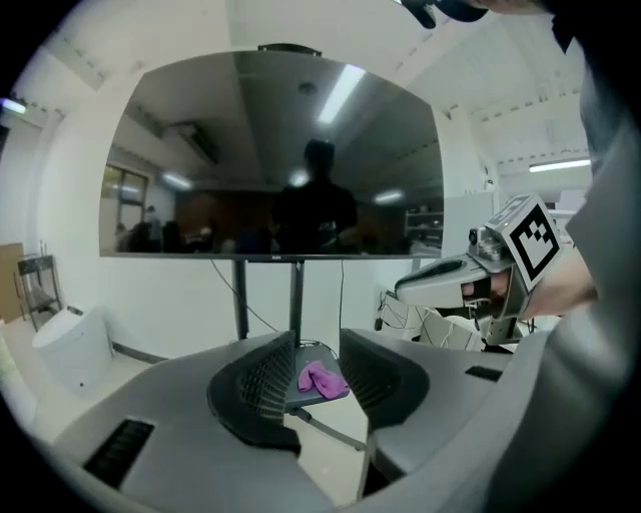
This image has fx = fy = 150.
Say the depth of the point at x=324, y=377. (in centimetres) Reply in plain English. 39.6 centimeters.
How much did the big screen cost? The photo doesn't show what the screen cost, so I can't tell.
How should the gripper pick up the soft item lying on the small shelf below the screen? Pinch a raised fold and lift gently.
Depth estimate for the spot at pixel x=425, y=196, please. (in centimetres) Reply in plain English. Looks like 46.8 centimeters.
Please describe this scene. A large dark screen on a stand faces the camera in a white-walled room, reflecting a person's silhouette and ceiling lights. Two gripper jaws with ridged pads reach in from the bottom, with a purple cloth lying on a small shelf beyond them. On the right, a hand is holding another device with a black-and-white square marker on it.
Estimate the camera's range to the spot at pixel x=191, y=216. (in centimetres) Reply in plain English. It's 30.1 centimeters away.
